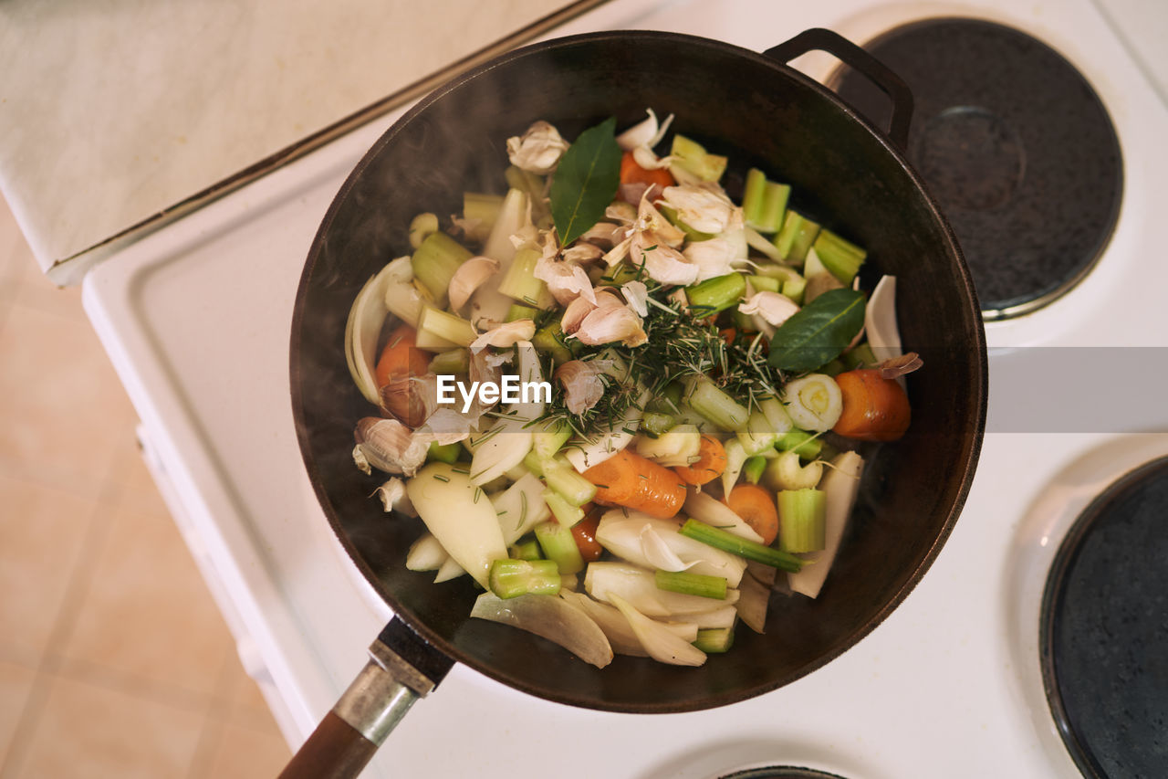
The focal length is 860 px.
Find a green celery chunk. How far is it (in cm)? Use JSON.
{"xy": [739, 545], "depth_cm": 38.9}
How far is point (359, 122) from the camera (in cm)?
43.5
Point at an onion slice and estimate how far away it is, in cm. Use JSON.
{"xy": [549, 624], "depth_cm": 37.8}
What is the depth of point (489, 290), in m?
0.397
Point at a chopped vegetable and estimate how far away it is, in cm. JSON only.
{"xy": [833, 521], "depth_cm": 40.3}
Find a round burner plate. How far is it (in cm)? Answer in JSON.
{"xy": [1005, 152], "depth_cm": 43.1}
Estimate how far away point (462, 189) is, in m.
0.419
